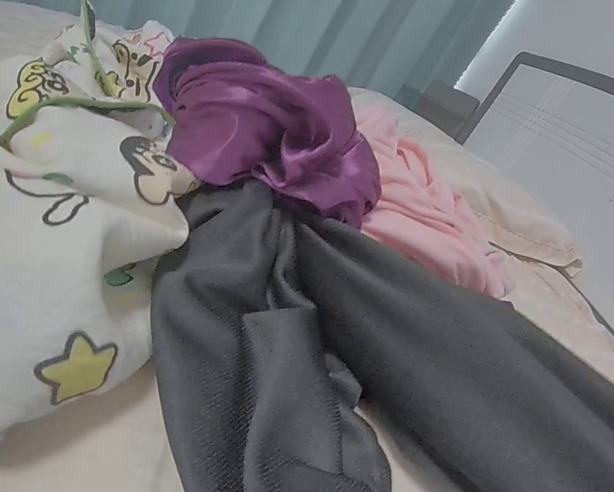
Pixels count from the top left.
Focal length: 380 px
<question>How far from the camera would you say the spot at (x=222, y=14) is, in millimetres?</question>
<answer>1217 mm</answer>
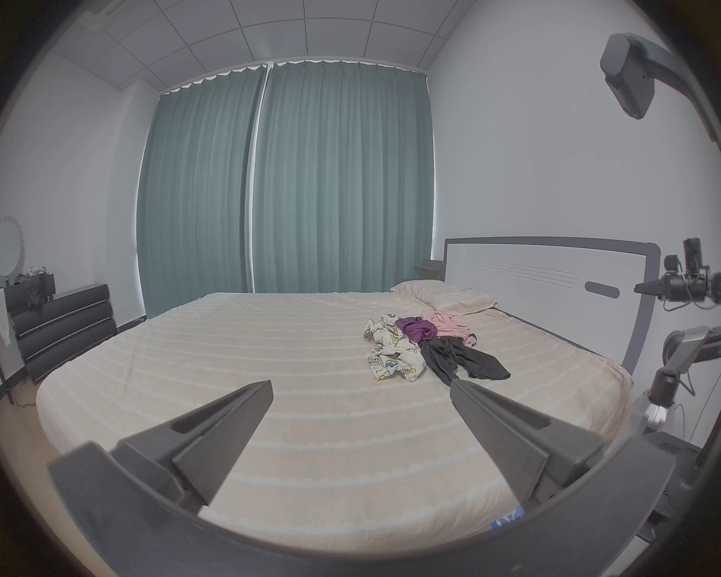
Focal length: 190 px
<question>How far from the camera would you say the spot at (x=485, y=331) is, in millimetres?</question>
<answer>787 mm</answer>
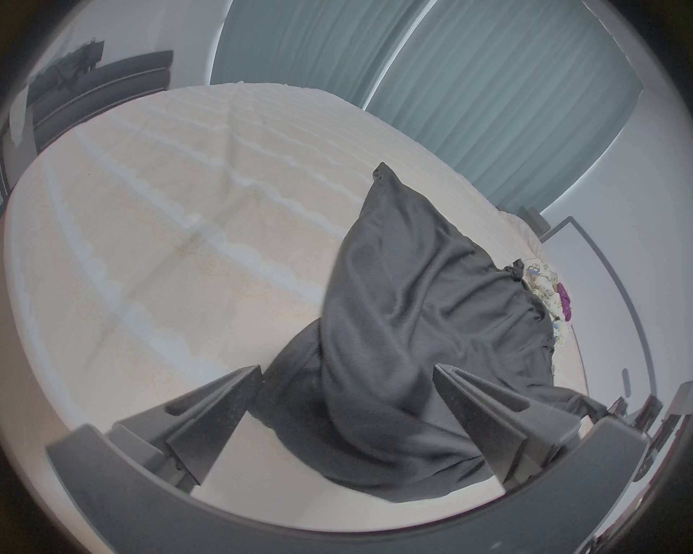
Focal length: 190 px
<question>How far from the camera would you say the spot at (x=434, y=243) is, in millimetres?</question>
<answer>244 mm</answer>
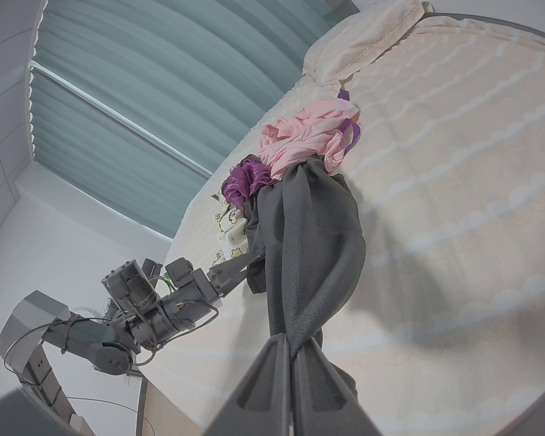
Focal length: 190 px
<question>How far from the camera would you say the spot at (x=217, y=340) is, in millimetres?</question>
<answer>348 mm</answer>
